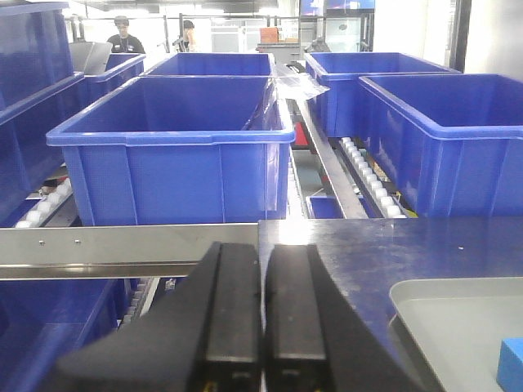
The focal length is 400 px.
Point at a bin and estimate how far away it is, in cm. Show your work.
Pixel: (169, 149)
Endpoints: (64, 152), (289, 147)
Size in pixels = sqrt((289 - 64)^2 + (152 - 147)^2) = 225 px
Actual size ≈ 31.3 cm
Depth = focal length * actual size / size in pixels = 400 * 31.3 / 225 = 55.6 cm
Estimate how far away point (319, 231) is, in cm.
55.3
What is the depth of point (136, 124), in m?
0.885
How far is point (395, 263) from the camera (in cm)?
47.1
